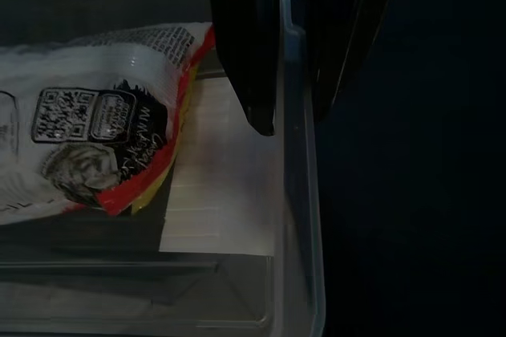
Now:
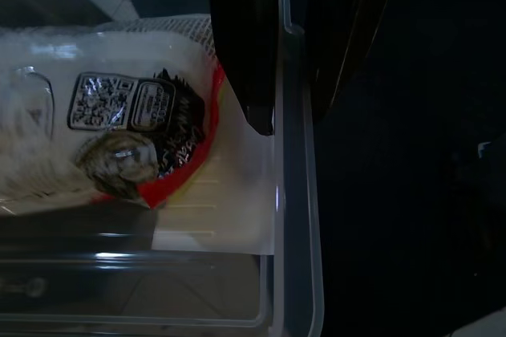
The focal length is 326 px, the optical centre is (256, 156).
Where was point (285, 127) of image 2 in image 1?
on the gripper
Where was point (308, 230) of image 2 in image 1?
on the gripper
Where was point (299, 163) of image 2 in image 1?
on the gripper
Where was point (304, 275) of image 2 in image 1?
on the gripper
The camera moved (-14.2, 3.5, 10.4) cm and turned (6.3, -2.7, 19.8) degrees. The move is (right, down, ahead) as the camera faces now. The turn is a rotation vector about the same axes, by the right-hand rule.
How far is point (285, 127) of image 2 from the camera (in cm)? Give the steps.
Match in image 1: it moves with the camera, so can't triangulate
Depth by eye: about 8.1 cm
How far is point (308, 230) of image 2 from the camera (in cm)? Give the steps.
Match in image 1: it moves with the camera, so can't triangulate
Depth by eye: about 7.7 cm
